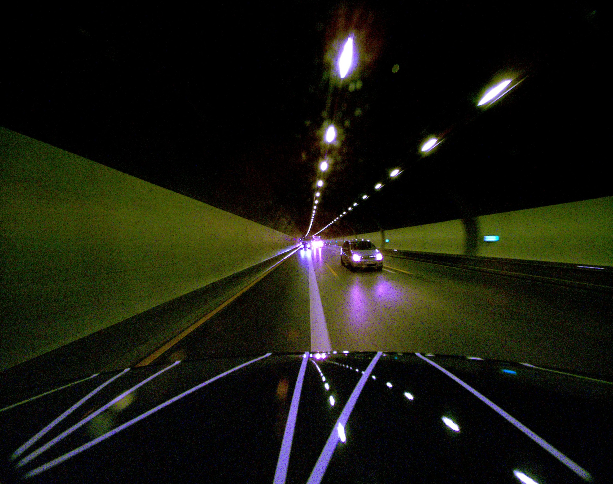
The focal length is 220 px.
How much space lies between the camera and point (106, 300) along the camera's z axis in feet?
13.3

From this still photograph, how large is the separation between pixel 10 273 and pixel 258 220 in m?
13.4

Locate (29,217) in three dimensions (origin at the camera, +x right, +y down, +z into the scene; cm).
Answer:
(-397, -39, 307)

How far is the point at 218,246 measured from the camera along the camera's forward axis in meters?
9.47

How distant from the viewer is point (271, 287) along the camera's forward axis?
8.09m

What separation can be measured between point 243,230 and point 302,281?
5868mm

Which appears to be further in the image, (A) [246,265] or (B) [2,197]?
(A) [246,265]

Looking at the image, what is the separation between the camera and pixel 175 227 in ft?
21.1

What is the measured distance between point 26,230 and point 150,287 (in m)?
2.48

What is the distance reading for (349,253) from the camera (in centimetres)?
1254

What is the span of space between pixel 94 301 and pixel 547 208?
18.3 meters

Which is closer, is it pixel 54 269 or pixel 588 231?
pixel 54 269

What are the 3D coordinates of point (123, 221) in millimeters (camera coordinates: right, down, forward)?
(-3940, -492, 4595)

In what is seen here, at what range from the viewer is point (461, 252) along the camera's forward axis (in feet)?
59.0

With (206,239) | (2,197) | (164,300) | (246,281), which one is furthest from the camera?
(246,281)

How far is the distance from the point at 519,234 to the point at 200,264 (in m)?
17.6

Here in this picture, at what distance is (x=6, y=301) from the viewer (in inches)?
109

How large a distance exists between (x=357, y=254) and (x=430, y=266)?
4.13 metres

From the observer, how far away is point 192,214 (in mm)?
7215

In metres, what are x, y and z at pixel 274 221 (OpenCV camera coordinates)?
(-3.36, -2.40, 22.13)

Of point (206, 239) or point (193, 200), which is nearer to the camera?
point (193, 200)

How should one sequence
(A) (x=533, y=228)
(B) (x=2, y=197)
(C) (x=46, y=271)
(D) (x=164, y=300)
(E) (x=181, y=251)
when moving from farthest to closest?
(A) (x=533, y=228)
(E) (x=181, y=251)
(D) (x=164, y=300)
(C) (x=46, y=271)
(B) (x=2, y=197)

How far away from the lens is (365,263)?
40.0ft
